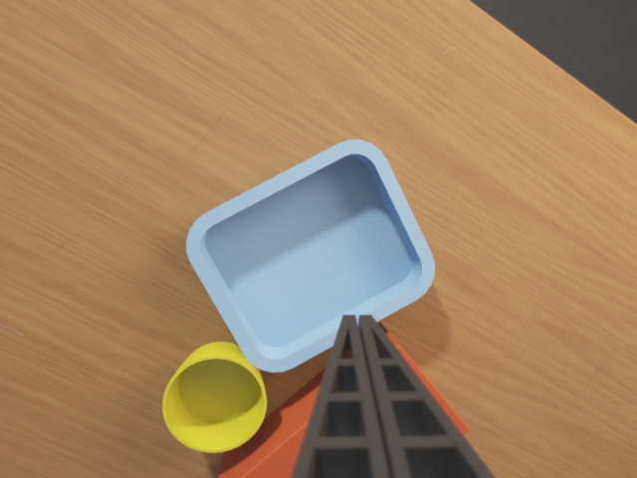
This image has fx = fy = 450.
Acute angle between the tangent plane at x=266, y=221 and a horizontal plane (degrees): 0 degrees
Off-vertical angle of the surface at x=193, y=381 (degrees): 90 degrees
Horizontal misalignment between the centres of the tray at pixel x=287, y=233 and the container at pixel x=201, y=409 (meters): 0.10 m
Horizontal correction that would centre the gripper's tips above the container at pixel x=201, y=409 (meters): 0.09 m
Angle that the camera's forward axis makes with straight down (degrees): 10 degrees
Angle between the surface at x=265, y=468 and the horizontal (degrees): 0 degrees
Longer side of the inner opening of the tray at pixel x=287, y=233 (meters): 0.10 m
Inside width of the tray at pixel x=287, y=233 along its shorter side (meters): 0.08 m
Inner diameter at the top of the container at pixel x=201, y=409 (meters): 0.05 m
